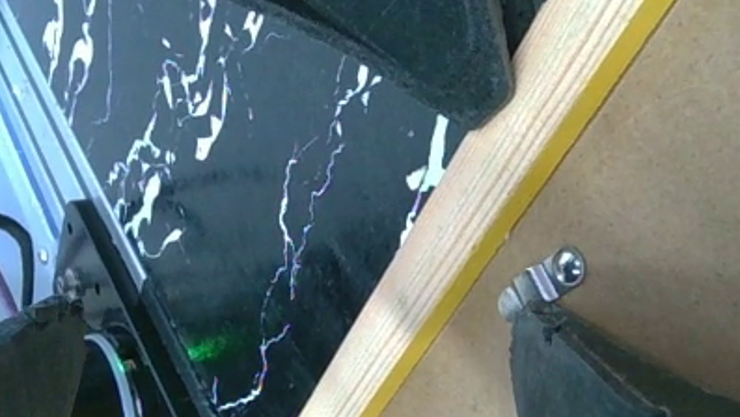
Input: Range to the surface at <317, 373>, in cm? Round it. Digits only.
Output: 23
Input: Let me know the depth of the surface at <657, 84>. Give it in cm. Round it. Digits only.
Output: 13
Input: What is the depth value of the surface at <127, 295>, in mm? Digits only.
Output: 339
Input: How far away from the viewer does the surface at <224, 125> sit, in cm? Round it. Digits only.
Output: 26
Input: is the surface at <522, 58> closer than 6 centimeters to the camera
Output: no
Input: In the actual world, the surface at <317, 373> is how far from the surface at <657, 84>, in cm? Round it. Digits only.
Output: 14
